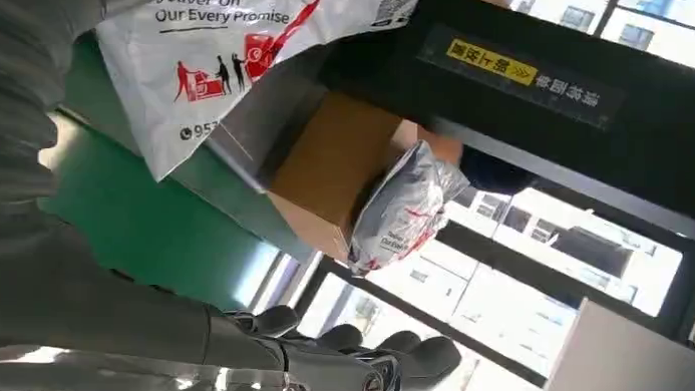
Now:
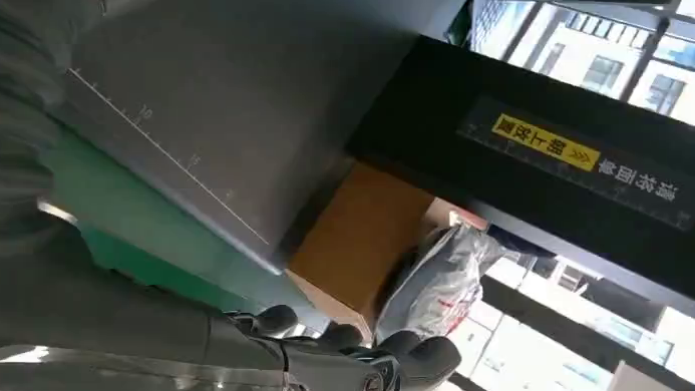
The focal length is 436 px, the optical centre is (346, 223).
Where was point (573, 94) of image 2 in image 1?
[515, 19]
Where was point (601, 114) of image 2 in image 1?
[539, 36]
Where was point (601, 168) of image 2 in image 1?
[538, 82]
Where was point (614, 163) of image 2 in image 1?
[549, 78]
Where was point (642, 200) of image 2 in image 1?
[571, 107]
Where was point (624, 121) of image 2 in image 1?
[558, 41]
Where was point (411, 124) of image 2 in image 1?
[376, 52]
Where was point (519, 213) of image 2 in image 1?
[470, 123]
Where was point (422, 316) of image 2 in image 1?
[392, 224]
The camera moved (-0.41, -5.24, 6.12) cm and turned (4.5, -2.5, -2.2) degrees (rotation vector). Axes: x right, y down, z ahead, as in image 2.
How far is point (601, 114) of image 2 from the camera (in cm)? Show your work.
Same point in image 1: (539, 36)
Lens distortion: small
Without the rotation = (539, 36) rotated by (-4.5, 2.5, 2.2) degrees = (562, 80)
Parallax in x = 562 - 601 = -39 px
Pixels from centre = 562 - 346 = 216 px
Depth = (focal length · move right - pixels from centre · move ahead) / parallax = (436 · (-0.41) - 216 · 6.12) / (-39) = (-178.76 - 1321.92) / (-39) = -1500.68 / (-39) = 38.5 cm
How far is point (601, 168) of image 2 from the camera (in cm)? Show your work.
Same point in image 1: (538, 82)
Lens distortion: small
Without the rotation = (538, 82) rotated by (-4.5, 2.5, 2.2) degrees = (561, 124)
Parallax in y = 124 - 168 = -44 px
Pixels from centre = 124 - 223 = -99 px
Depth = (focal length · move down - pixels from centre · move ahead) / parallax = (436 · (-5.24) - (-99) · 6.12) / (-44) = (-2284.64 - (-605.88)) / (-44) = -1678.76 / (-44) = 38.2 cm
